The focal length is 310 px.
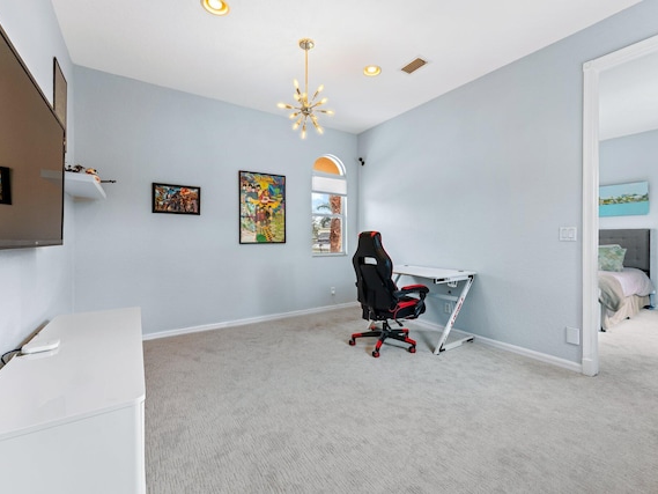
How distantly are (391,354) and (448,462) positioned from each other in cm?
148

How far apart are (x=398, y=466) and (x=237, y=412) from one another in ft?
3.62

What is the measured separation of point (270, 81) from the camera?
3.53m

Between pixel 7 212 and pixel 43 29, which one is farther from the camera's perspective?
pixel 43 29

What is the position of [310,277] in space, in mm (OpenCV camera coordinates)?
(-269, 461, 4814)

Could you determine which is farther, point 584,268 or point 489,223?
point 489,223

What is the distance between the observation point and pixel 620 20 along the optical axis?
230 centimetres

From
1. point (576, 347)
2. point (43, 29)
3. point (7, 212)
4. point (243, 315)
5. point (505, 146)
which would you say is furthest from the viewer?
point (243, 315)

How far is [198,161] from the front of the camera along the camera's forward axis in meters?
3.92

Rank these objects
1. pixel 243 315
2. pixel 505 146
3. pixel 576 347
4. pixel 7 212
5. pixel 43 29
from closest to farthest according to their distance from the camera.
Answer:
pixel 7 212, pixel 43 29, pixel 576 347, pixel 505 146, pixel 243 315

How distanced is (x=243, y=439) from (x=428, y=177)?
3.46 meters

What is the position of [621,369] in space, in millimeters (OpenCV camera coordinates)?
(2515, 1052, 2558)

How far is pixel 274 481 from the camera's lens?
1.50 meters

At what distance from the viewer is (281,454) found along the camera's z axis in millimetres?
1691

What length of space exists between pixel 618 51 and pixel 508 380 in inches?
106

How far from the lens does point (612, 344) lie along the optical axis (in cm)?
319

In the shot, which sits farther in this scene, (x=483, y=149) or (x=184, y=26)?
(x=483, y=149)

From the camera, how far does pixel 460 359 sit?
9.55 feet

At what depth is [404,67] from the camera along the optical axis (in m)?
3.20

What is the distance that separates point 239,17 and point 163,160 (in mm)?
1891

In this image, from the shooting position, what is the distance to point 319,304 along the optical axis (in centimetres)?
489

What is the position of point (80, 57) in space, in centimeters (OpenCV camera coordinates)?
(-239, -183, 316)

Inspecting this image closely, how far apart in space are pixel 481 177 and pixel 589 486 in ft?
9.06
